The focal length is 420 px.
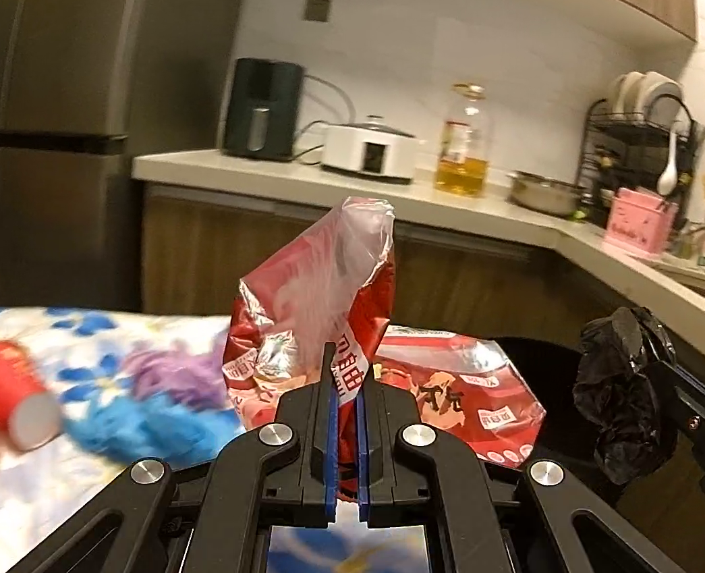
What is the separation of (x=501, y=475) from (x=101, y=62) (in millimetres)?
914

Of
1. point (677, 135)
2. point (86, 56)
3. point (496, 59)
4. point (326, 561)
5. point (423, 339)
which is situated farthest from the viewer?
point (496, 59)

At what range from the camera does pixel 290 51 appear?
1.229 meters

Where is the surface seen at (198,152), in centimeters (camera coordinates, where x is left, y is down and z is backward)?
(44.8, -38.3, -108.7)

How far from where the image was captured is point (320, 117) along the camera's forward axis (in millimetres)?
1294

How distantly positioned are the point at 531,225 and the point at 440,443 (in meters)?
0.857

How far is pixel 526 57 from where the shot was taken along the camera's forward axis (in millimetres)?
1208

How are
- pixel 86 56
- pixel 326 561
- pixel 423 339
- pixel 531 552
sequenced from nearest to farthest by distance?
1. pixel 531 552
2. pixel 423 339
3. pixel 326 561
4. pixel 86 56

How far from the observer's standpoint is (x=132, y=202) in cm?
84.6

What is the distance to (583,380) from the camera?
17.3 centimetres

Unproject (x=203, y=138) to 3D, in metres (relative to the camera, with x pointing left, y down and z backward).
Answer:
(0.475, -0.463, -1.186)

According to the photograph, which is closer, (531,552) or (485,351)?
(531,552)

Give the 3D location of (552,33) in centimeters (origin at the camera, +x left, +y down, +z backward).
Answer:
(-74.3, -90.9, -116.5)

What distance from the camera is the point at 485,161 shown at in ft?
3.772

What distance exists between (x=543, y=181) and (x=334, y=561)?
1197 millimetres

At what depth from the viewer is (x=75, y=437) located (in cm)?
25.1

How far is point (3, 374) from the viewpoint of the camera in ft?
0.733

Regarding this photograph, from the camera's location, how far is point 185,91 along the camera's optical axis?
0.973 meters

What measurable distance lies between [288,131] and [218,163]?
33.2cm

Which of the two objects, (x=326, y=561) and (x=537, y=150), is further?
(x=537, y=150)

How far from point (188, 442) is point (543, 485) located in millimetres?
247

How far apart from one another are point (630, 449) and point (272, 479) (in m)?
0.162

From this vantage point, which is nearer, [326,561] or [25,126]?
[326,561]
